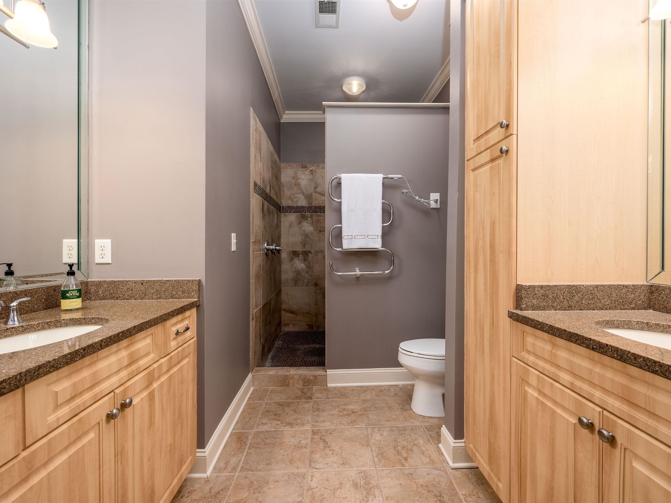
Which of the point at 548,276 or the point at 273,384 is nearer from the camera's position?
the point at 548,276

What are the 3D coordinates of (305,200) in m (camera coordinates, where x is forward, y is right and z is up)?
(3.80, -0.35, 0.60)

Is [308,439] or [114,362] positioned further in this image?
[308,439]

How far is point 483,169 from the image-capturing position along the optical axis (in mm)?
1324

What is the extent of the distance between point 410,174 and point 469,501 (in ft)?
6.48

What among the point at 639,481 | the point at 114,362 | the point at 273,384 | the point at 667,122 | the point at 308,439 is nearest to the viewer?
the point at 639,481

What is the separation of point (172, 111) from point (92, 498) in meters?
1.43

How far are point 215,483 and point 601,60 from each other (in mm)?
2267

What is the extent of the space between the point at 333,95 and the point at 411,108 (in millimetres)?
1217

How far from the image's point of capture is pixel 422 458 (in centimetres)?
159

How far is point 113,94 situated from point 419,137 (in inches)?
75.7

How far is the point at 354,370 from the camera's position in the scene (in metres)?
2.45

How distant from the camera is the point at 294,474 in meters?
1.48

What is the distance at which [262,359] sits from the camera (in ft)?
8.94

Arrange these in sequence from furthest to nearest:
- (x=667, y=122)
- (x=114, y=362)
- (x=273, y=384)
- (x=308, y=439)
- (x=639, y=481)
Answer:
(x=273, y=384) > (x=308, y=439) > (x=667, y=122) > (x=114, y=362) > (x=639, y=481)

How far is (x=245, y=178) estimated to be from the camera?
7.18ft

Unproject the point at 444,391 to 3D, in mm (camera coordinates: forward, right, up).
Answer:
(1837, 628, -801)

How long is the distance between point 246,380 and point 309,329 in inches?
63.8

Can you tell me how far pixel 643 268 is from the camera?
1136 mm

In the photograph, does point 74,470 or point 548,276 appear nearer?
point 74,470

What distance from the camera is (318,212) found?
3820mm

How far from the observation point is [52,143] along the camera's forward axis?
131 cm

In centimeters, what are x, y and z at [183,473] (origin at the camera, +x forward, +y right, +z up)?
(131, -61, -90)
